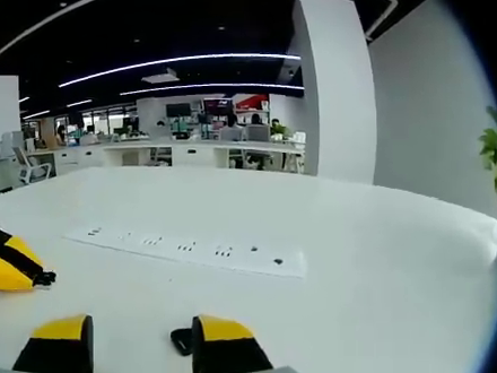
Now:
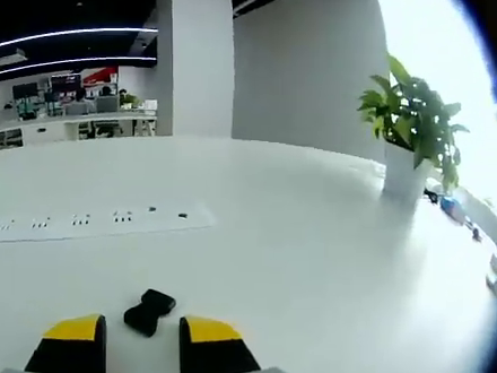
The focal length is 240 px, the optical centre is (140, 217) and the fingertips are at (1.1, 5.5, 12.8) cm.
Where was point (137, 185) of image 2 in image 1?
[248, 223]
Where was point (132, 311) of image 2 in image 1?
[179, 332]
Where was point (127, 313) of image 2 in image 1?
[173, 333]
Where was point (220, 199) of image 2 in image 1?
[325, 251]
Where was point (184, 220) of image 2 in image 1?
[278, 267]
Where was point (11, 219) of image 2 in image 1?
[128, 232]
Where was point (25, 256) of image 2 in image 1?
[126, 264]
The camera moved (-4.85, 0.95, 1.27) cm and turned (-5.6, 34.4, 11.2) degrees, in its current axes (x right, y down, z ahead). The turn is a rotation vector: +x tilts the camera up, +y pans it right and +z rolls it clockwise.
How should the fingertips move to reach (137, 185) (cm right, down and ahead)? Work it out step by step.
Match in image 1: (248, 223)
Lens distortion: too large to triangulate
Estimated depth ≈ 36.4 cm
Right of the camera = (x - centre x) · depth / focal length = (137 - 140) · 36.4 / 240 = -0.5 cm
Down from the camera = (y - centre y) · depth / focal length = (185 - 217) · 36.4 / 240 = -4.9 cm
Offset = (right, down, depth) - fingertips = (-0.5, -4.9, 36.4) - (1.1, 5.5, 12.8) = (-1.6, -10.4, 23.6) cm
If I closed now, would that point be between the fingertips? no
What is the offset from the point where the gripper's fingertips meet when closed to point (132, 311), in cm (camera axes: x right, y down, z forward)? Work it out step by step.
Match in image 1: (179, 332)
Lens distortion: too large to triangulate
Estimated depth ≈ 13.6 cm
Right of the camera ≈ -0.5 cm
Down from the camera ≈ 5.7 cm
Offset = (right, down, depth) - fingertips = (-0.5, 5.7, 13.6) - (1.1, 5.5, 12.8) = (-1.6, 0.2, 0.8) cm
If I closed now, would that point be between the fingertips? maybe
